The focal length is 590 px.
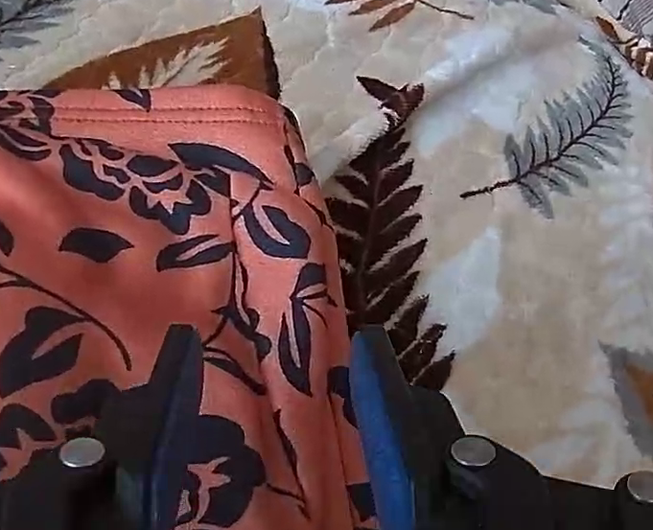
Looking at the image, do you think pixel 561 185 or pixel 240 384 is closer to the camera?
pixel 240 384

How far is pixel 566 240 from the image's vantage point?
0.289 m

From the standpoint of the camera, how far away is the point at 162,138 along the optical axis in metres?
0.216

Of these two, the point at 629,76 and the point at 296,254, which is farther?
the point at 629,76

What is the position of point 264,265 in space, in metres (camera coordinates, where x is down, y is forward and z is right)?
(0.000, 0.183, -0.019)

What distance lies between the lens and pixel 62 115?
21.3 centimetres

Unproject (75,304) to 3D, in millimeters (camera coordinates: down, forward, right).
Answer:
(12, 148, -67)

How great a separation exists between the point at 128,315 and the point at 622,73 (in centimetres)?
44.5

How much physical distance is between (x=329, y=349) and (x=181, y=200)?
0.225 ft

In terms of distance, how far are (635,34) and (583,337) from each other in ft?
1.113

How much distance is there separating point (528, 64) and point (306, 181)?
0.246 meters

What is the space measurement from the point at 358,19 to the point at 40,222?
256 millimetres

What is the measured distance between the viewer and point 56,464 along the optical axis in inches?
2.85

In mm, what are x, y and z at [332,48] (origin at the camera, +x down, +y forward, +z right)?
(-127, 331, 5)

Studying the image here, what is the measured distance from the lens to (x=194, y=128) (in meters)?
0.220

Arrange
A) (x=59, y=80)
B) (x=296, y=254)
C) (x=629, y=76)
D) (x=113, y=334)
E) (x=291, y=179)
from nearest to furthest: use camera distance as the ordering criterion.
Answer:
(x=113, y=334), (x=296, y=254), (x=291, y=179), (x=59, y=80), (x=629, y=76)

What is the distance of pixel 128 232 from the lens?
17.8 centimetres

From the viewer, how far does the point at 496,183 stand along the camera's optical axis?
0.301 meters

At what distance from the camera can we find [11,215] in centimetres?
16.0

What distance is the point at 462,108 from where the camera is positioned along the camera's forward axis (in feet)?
1.078

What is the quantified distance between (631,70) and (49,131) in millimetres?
462

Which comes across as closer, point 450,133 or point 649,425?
point 649,425

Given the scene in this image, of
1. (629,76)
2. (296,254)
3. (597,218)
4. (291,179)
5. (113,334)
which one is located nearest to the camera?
(113,334)
